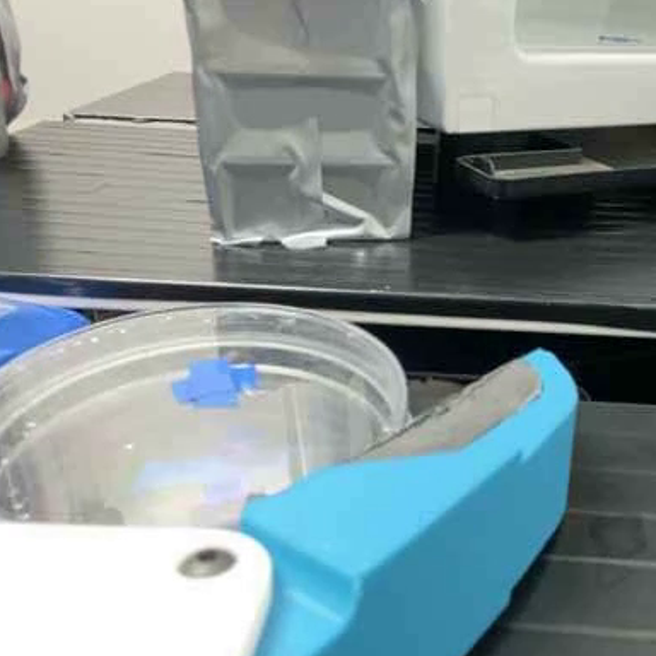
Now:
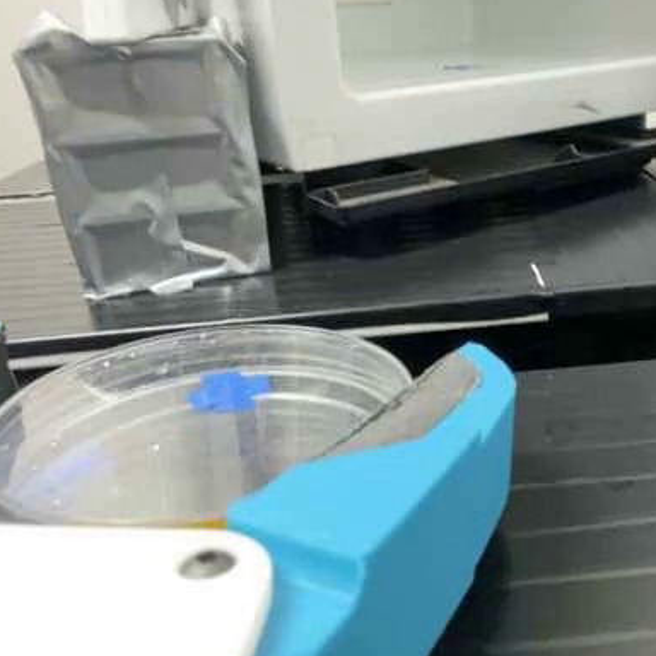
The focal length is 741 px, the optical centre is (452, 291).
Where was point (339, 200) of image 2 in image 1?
[494, 171]
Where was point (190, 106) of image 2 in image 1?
[356, 44]
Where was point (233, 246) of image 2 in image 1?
[374, 207]
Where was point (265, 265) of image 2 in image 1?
[404, 232]
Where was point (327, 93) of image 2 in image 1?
[494, 48]
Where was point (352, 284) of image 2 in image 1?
[504, 267]
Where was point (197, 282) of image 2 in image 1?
[330, 241]
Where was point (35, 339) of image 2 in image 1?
[160, 280]
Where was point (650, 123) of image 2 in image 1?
out of view
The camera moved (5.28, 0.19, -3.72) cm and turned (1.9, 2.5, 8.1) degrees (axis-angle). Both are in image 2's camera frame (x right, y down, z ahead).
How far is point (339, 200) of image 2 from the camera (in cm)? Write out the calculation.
In image 1: (494, 171)
Lens distortion: small
With the camera's turn undone = (494, 171) rotated by (-1.9, -2.5, -8.1) degrees = (446, 194)
Disparity in x = 446 - 339 = 107 px
Pixels from centre = 446 - 452 = -6 px
Depth = (focal length × move right - pixels from centre × move ahead) / disparity = (741 × 5.28 - (-6) × (-3.72)) / 107 = (3912.48 - 22.32) / 107 = 3890.16 / 107 = 36.4 cm
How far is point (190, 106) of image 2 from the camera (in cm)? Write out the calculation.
In image 1: (356, 44)
Lens distortion: small
With the camera's turn undone = (356, 44) rotated by (-1.9, -2.5, -8.1) degrees = (292, 87)
Disparity in x = 292 - 190 = 102 px
Pixels from centre = 292 - 452 = -160 px
Depth = (focal length × move right - pixels from centre × move ahead) / disparity = (741 × 5.28 - (-160) × (-3.72)) / 102 = (3912.48 - 595.2) / 102 = 3317.28 / 102 = 32.5 cm
